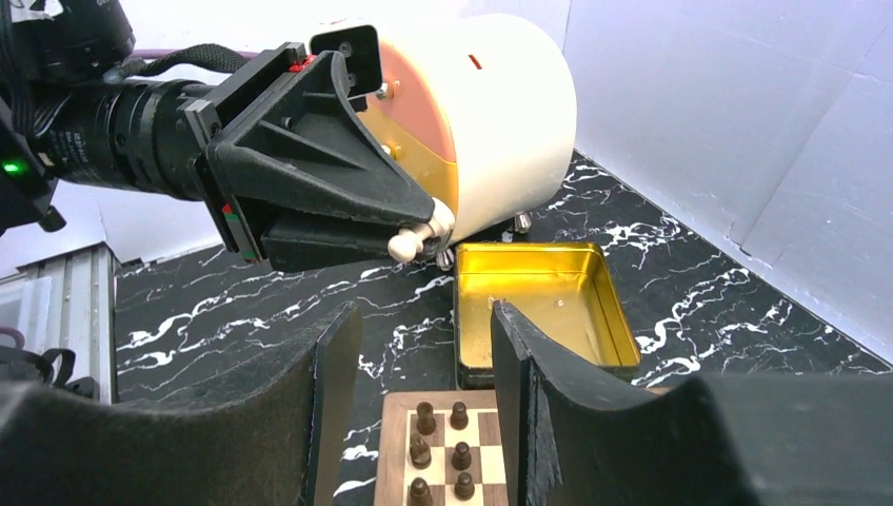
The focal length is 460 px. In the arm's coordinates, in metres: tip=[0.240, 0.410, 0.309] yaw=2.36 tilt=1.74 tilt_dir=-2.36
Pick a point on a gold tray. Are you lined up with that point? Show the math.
Gold tray: pixel (550, 278)
Going straight down, the gripper lands: below the picture
Gap right in the picture ≈ 0.135 m
Gap up in the picture ≈ 0.300 m
Picture right, in the arm's axes = (cos(yaw), sin(yaw)) = (cos(2.36), sin(2.36)) = (-0.710, 0.704)
Picture up, in the arm's axes = (-sin(yaw), cos(yaw)) = (-0.704, -0.710)
Move = gap right · picture right + gap up · picture up = 0.135 · (-0.710, 0.704) + 0.300 · (-0.704, -0.710) = (-0.307, -0.118) m
Target = tip + move = (0.240, 0.410) + (-0.307, -0.118) = (-0.067, 0.292) m
Distance to move = √((-0.307)² + (-0.118)²) = 0.329 m
Lined up (within 0.02 m)? 0.329 ≥ 0.02, so no
